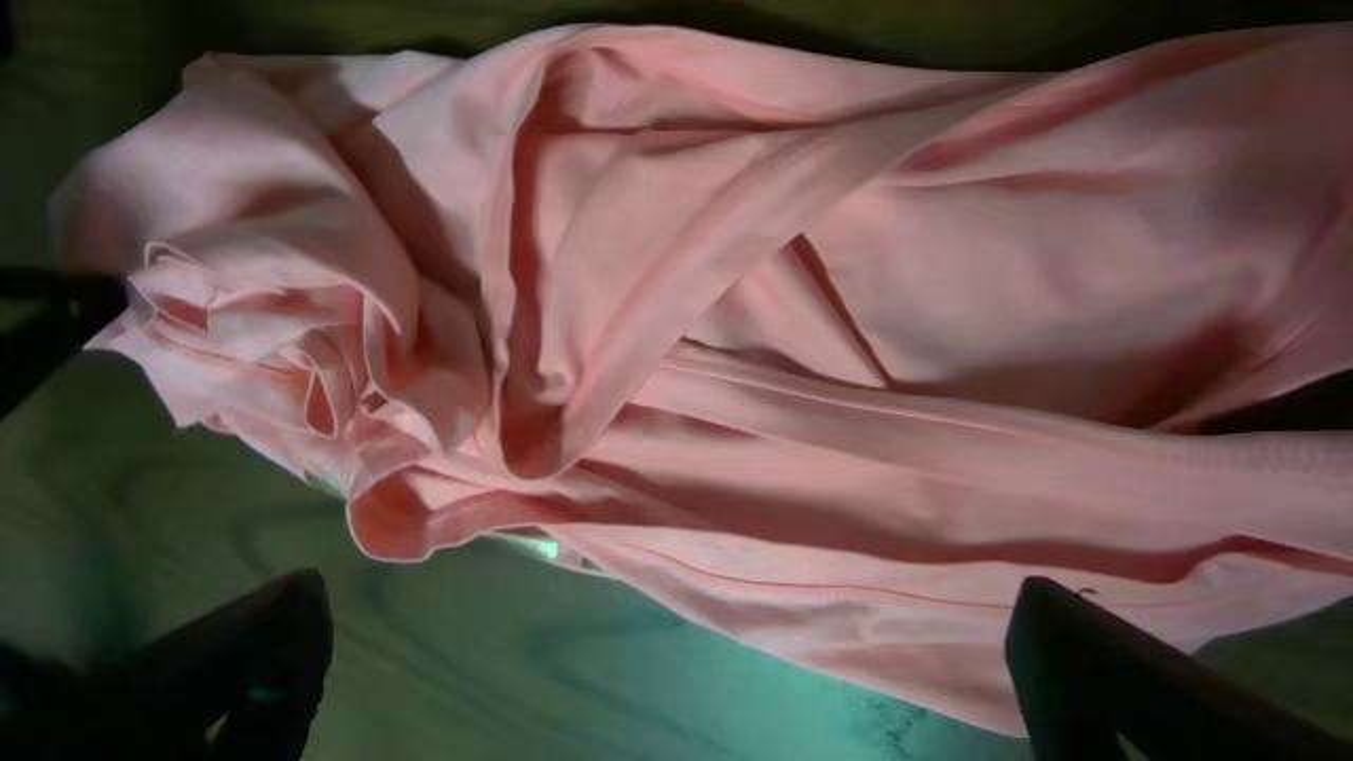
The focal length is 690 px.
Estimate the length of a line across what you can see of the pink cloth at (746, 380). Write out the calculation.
True size ≈ 37.7 cm
Edges: (153, 382), (1312, 379)
Apparent size = sqrt((1312 - 153)^2 + (382 - 379)^2) = 1159 px
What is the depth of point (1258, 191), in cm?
15.5
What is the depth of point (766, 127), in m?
0.203
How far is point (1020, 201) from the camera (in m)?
0.175
